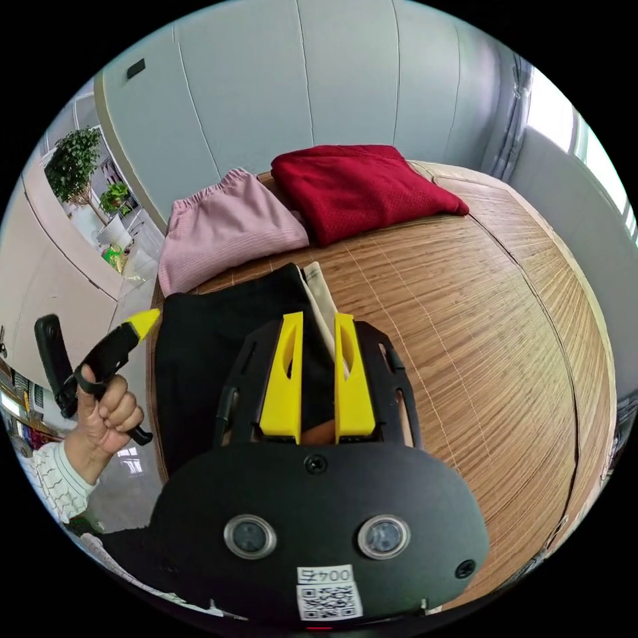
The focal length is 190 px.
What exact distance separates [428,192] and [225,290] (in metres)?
0.447

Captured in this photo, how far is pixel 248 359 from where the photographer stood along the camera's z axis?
0.085 metres

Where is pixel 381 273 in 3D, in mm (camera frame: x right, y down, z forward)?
(91, -78, 273)

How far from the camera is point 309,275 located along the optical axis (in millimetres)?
260

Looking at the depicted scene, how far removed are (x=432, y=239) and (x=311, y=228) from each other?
241mm

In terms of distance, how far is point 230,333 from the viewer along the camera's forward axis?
9.02 inches

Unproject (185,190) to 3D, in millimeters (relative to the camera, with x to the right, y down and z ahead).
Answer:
(-826, -804, 760)

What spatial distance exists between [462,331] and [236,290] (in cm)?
34.2

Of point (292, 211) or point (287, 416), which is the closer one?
point (287, 416)

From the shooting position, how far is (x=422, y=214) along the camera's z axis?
1.028 ft

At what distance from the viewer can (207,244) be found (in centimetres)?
25.8

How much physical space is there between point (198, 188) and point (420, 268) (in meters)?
1.272

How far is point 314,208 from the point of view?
0.283 metres

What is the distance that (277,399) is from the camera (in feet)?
0.226

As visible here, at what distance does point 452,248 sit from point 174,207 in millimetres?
596

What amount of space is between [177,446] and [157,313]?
0.720 ft

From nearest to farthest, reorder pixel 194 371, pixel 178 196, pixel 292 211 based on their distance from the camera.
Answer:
pixel 194 371 < pixel 292 211 < pixel 178 196

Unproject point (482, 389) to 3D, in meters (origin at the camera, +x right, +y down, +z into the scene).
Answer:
(0.223, 0.092, 0.188)

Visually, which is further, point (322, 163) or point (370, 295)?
point (322, 163)

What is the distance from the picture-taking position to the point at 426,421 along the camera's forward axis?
18.1 centimetres

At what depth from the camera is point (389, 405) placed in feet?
0.217

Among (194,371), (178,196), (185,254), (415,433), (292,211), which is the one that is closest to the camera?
(415,433)

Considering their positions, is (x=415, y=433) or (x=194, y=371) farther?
(x=194, y=371)
